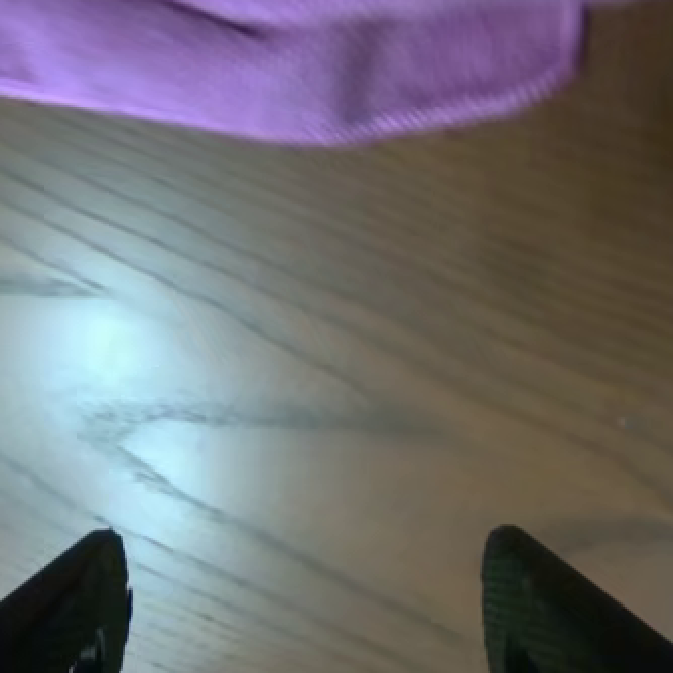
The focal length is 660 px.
Centering the claw on the purple cloth near [283, 59] means moving it 0.4 cm left and 6.7 cm up.
Looking down the gripper's axis, the fingertips are behind the purple cloth near [283, 59] by 9.4 cm.
